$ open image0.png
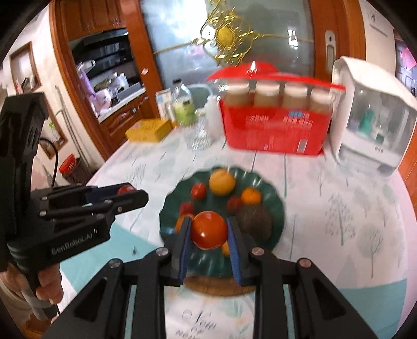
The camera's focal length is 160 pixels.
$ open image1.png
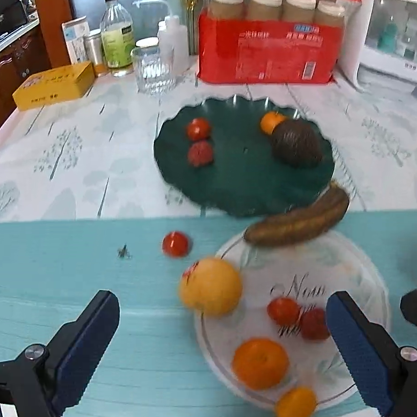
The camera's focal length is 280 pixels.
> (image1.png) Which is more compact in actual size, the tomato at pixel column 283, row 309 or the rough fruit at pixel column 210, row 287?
tomato
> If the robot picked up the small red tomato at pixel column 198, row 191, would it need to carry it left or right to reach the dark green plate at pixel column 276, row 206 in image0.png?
right
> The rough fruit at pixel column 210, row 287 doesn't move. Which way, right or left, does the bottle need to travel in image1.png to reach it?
right
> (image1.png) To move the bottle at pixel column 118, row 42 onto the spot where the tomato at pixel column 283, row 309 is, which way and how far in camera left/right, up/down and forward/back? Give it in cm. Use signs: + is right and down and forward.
[+27.1, +45.6, -25.1]
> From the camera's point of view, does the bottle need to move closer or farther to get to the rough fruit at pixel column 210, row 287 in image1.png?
closer
